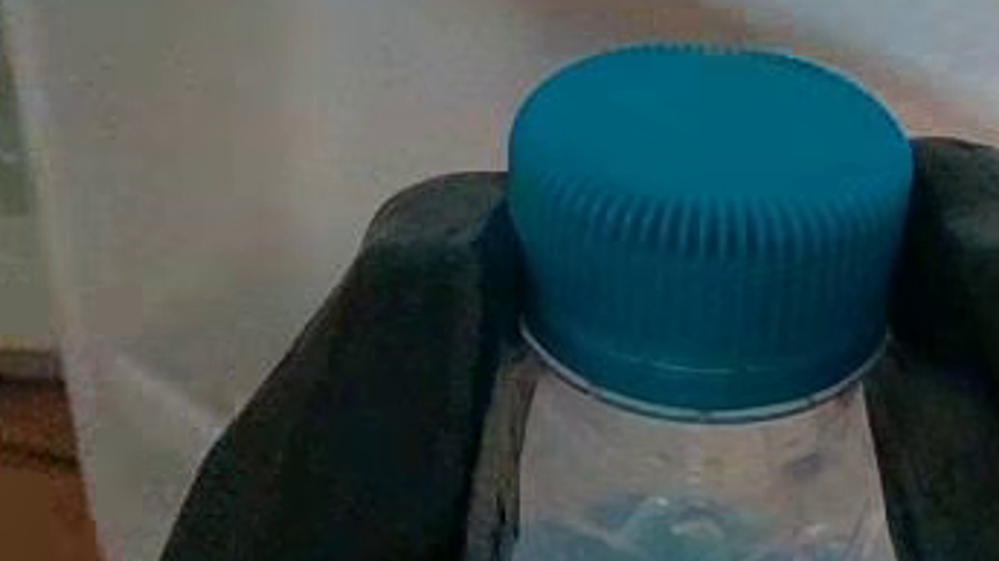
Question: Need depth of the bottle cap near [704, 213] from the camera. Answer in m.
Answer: ~0.076 metres.

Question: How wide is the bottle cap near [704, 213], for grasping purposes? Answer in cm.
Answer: ~2.7 centimetres.

